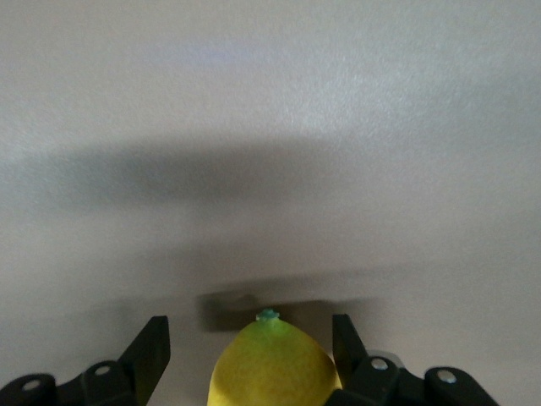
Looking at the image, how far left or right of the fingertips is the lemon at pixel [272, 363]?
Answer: right by 10 mm
